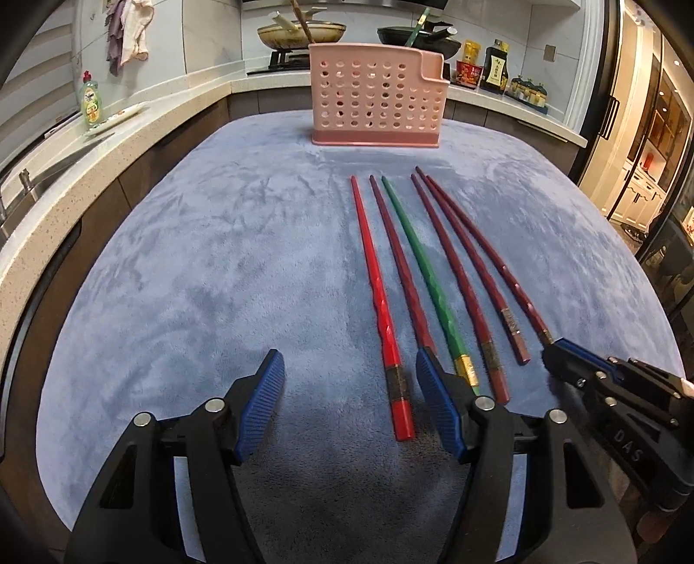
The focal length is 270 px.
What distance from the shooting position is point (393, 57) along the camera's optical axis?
0.764 ft

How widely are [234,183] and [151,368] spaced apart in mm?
207

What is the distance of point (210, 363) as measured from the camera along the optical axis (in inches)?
5.21

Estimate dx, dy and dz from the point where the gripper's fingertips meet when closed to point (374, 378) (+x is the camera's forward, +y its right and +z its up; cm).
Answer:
(0.2, 1.4, -1.6)

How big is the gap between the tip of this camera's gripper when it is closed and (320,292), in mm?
50

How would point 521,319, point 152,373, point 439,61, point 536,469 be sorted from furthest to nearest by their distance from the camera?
point 439,61 > point 521,319 > point 152,373 > point 536,469

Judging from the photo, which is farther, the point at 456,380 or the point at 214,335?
the point at 214,335

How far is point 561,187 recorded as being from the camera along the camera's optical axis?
0.316 metres

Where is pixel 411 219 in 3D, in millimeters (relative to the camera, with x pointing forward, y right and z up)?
(220, 54, 53)

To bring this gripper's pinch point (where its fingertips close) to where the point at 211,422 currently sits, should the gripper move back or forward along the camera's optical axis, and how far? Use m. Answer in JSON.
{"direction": "back", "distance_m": 0.064}

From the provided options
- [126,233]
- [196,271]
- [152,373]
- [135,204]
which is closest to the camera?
[152,373]

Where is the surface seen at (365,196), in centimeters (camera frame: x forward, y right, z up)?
(24.1, 1.7, 8.0)

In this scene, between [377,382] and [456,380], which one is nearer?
[456,380]

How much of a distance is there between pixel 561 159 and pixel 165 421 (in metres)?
1.265

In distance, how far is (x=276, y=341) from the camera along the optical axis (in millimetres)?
144

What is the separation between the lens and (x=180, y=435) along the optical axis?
0.207 ft

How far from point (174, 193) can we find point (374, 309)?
264mm

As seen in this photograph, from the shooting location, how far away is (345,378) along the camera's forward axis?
0.133 m

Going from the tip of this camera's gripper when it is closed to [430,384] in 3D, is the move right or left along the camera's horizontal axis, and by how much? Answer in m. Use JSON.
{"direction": "right", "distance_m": 0.034}

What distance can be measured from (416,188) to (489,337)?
17.1 centimetres

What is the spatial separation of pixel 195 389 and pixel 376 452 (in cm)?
10.1

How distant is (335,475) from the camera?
3.92 inches

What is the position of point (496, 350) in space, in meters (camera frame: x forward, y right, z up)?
(0.141, 0.091, -0.042)

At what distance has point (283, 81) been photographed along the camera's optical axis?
0.569m

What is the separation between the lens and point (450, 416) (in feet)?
0.245

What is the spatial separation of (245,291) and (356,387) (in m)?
0.094

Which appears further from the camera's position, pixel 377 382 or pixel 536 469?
pixel 377 382
